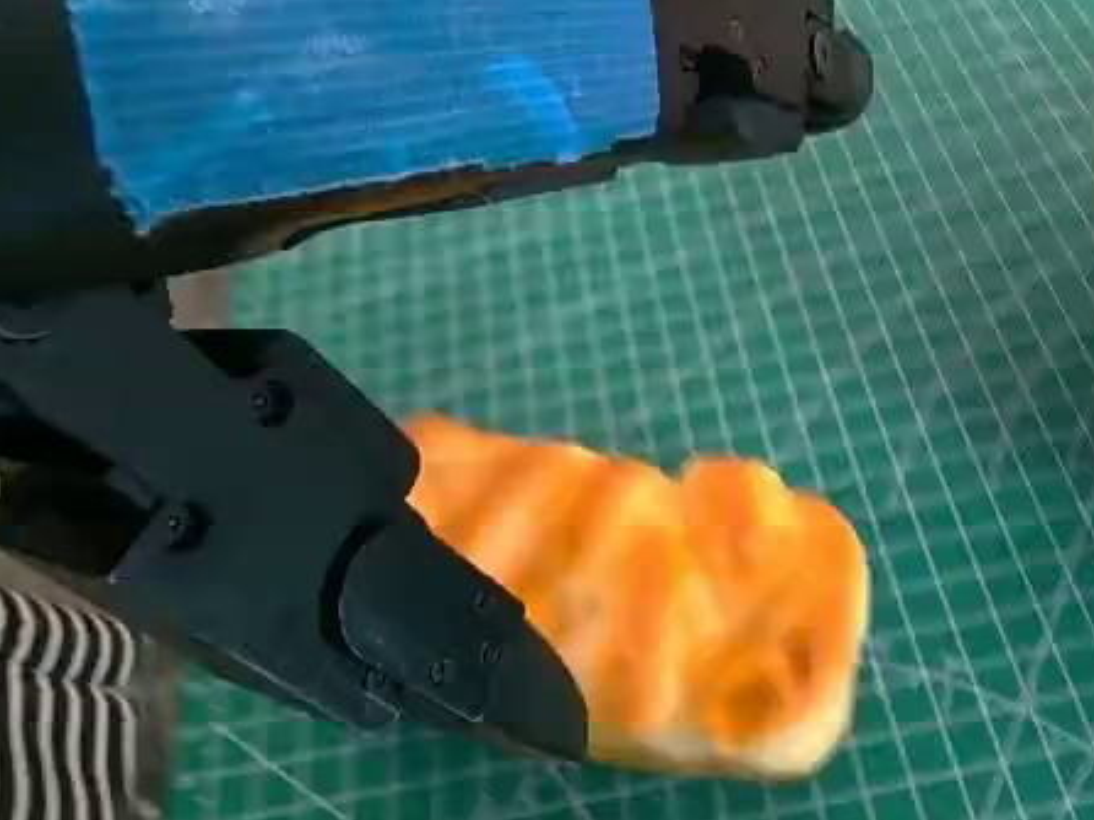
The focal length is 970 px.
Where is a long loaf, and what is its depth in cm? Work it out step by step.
Pixel: (661, 597)
Edges: (605, 759), (645, 463)
Span in the image = √((645 - 605)² + (759 - 463)²) = 299 px
Actual span ≈ 5.6 cm
Distance from the camera = focal length · actual span / span in the image = 970 · 5.6 / 299 = 18.2 cm
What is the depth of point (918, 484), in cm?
23.2
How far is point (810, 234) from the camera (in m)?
0.282
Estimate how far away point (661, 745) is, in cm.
17.2
